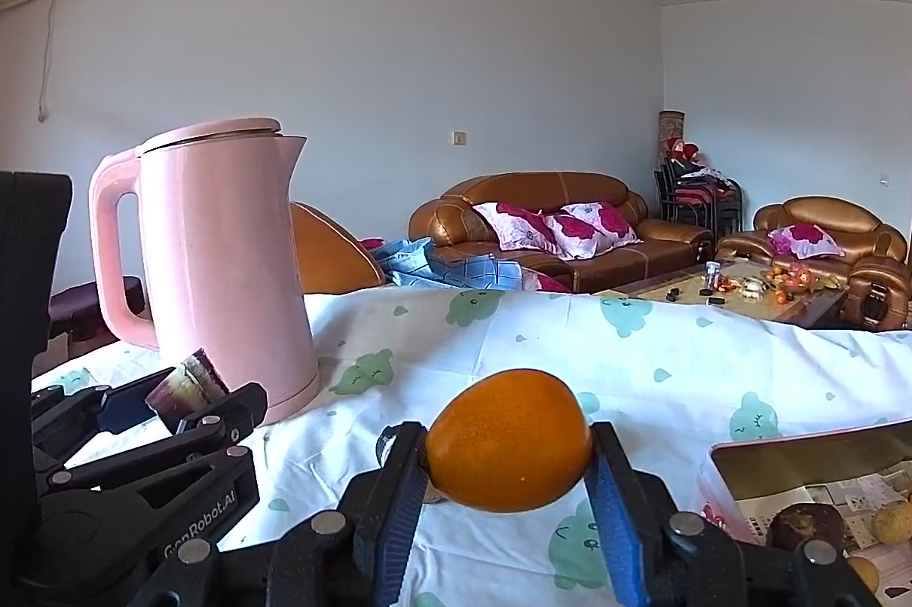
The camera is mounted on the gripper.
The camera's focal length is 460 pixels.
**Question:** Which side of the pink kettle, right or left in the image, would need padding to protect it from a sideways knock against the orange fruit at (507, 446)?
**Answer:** right

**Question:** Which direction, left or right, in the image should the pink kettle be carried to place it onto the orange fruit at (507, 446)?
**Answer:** right

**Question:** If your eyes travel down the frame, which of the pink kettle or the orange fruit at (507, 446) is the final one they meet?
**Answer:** the orange fruit

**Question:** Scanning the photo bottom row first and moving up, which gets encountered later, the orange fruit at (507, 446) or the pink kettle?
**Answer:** the pink kettle

